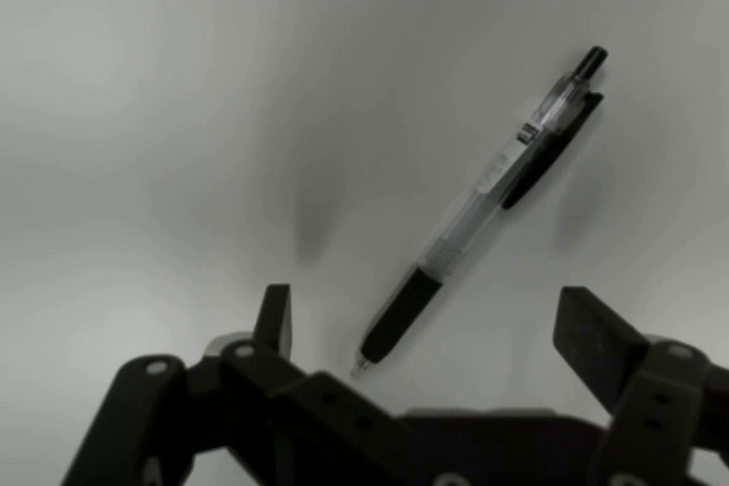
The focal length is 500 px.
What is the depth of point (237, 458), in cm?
11.4
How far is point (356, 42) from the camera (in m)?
0.148
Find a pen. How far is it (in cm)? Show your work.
Location: (528, 156)
Opposite edges: (354, 365), (590, 80)
Apparent size = sqrt((590 - 354)^2 + (365 - 80)^2) = 370 px
Real size ≈ 12.7 cm
Depth = focal length * real size / apparent size = 500 * 12.7 / 370 = 17.2 cm
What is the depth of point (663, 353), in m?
0.115
